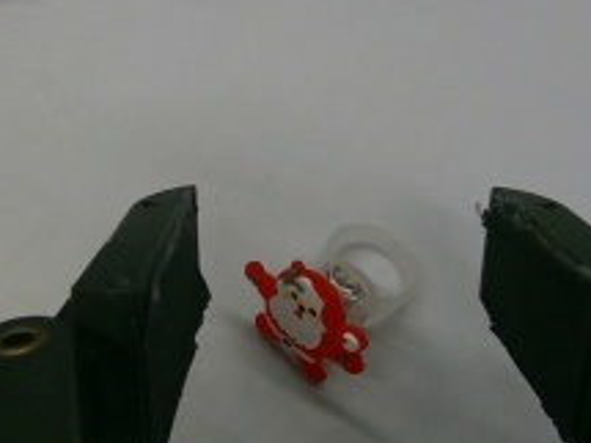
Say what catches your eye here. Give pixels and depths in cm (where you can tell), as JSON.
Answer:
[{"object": "clear ring", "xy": [309, 317]}, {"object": "white table", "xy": [562, 31], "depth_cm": 16.4}]

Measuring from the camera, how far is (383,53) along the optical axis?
16.2cm

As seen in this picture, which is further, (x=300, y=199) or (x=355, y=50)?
(x=355, y=50)

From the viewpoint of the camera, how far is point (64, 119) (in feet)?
0.501

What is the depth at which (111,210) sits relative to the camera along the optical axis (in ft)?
0.458

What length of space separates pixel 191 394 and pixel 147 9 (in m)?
0.112

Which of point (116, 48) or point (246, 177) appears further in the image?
point (116, 48)

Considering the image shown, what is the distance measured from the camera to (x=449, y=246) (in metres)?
0.133

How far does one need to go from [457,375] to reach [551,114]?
0.239ft

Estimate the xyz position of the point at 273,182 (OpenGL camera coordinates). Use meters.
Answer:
(-0.005, 0.009, -0.142)

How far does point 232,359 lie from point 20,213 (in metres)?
0.062

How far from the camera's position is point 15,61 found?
0.163 m

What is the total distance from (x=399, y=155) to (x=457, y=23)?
1.96 inches

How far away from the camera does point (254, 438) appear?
115 mm

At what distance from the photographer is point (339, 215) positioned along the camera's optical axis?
0.137m

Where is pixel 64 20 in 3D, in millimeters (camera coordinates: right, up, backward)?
(-67, 59, -171)

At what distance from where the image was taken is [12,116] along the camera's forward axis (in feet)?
0.504
